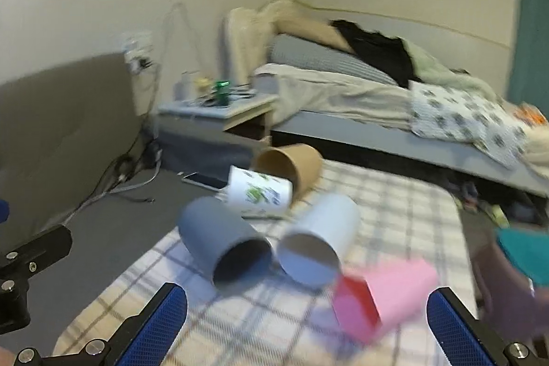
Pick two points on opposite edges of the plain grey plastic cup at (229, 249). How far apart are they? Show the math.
Actual size ≈ 11.5 cm
Edges: (189, 202), (257, 282)
Size in pixels = sqrt((257 - 189)^2 + (282 - 202)^2) = 105 px
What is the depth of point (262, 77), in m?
1.522
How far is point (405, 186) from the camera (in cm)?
54.1
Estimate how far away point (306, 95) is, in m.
1.478
